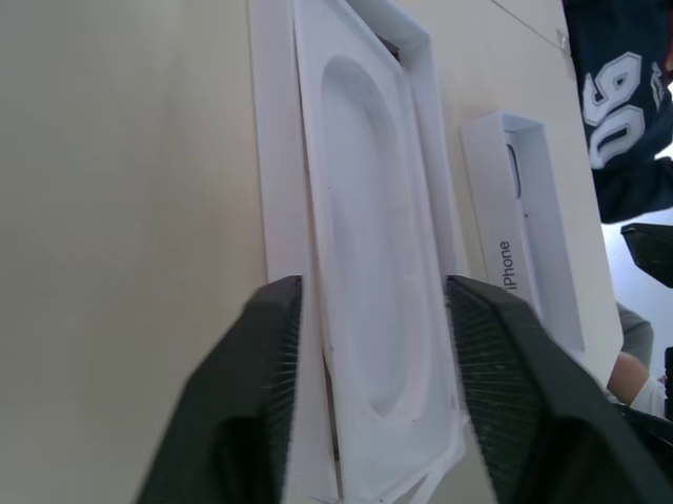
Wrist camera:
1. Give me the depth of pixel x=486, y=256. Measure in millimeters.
277 mm.
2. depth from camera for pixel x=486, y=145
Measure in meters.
0.27 m.
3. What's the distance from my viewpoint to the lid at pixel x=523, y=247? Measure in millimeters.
269 mm.
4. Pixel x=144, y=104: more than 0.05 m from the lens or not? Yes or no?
Yes.
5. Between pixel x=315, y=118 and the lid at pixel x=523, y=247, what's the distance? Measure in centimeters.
19 cm.
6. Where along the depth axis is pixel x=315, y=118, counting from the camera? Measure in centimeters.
13 cm.
